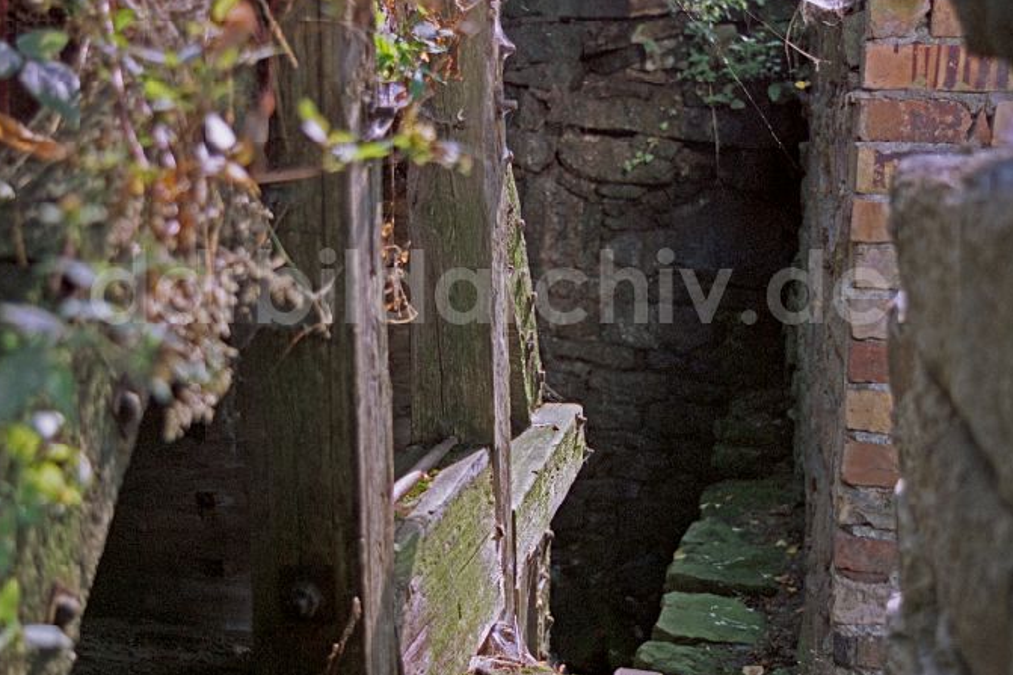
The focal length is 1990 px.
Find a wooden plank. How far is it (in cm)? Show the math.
Position in the image: (482, 274)
Opposite edges: (473, 11), (514, 618)
Size in pixels = √((514 − 473)² + (618 − 11)²) = 608 px
Real size ≈ 95.0 cm
Depth = focal length × real size / size in pixels = 1990 × 95.0 / 608 = 310.9 cm
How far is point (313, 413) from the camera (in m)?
2.399
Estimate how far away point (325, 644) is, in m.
2.433
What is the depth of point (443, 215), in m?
3.115
